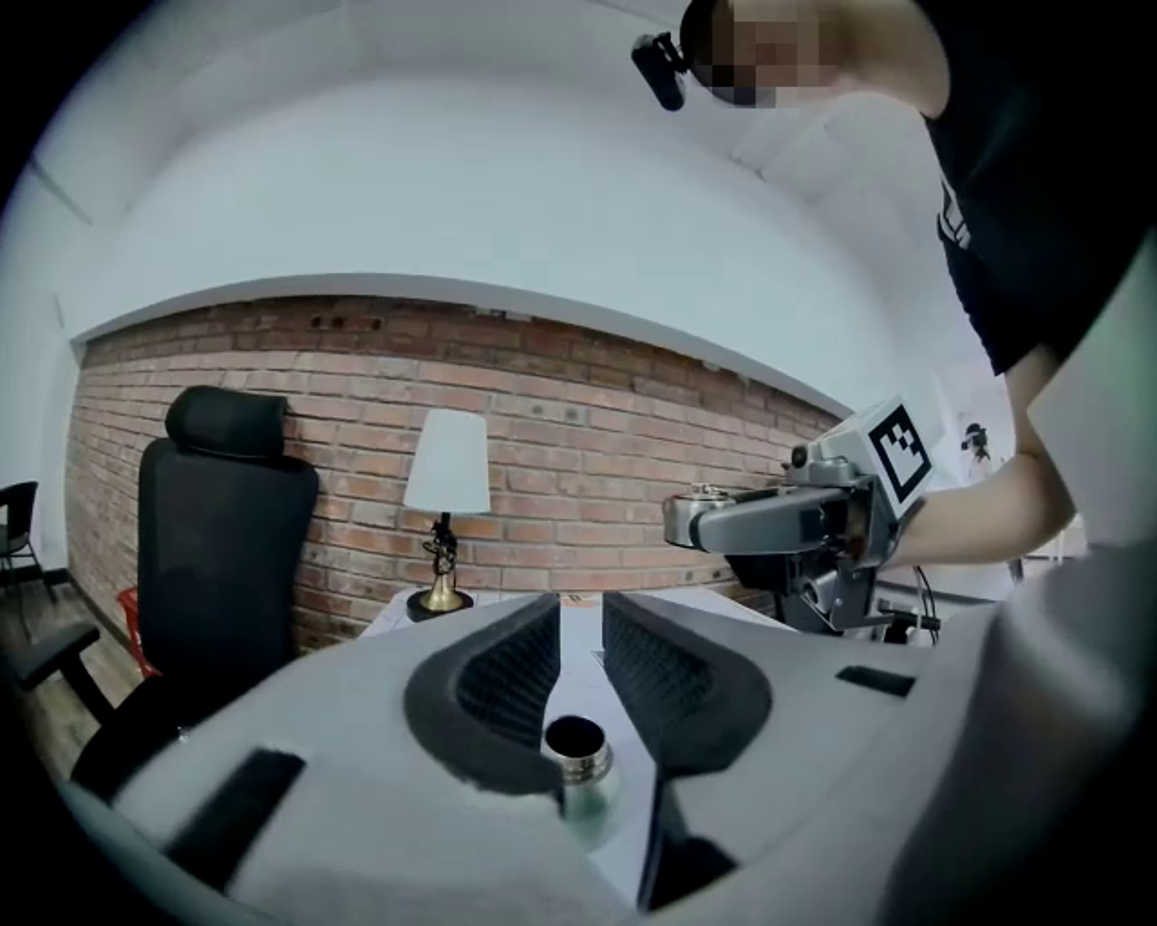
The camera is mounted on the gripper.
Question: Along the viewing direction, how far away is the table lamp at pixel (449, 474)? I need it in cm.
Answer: ~43 cm.

